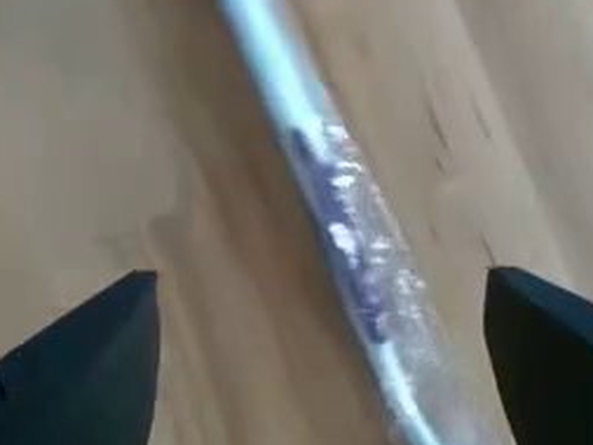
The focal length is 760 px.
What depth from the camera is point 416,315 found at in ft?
0.691

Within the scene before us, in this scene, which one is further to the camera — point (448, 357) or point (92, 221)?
point (448, 357)

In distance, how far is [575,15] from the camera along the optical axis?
0.738 ft

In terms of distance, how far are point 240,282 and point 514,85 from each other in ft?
0.321

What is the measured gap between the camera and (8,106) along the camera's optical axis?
18.9 centimetres

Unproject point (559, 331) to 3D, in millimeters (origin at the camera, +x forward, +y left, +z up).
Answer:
(86, -29, -12)

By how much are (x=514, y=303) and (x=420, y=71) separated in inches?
5.06

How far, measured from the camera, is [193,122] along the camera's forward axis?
19.9 centimetres

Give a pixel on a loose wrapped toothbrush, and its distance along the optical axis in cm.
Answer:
(343, 237), 20.6 cm

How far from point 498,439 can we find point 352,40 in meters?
0.118

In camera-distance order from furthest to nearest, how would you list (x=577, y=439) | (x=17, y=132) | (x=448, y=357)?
(x=448, y=357), (x=17, y=132), (x=577, y=439)

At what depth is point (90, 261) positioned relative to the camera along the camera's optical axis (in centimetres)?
19.3

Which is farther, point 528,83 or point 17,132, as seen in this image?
point 528,83

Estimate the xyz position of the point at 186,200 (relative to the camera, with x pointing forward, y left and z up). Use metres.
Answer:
(0.199, 0.029, 0.006)

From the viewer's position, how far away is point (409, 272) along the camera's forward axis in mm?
210

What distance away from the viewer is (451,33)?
21.6cm

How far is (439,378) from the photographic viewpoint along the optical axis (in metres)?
0.212
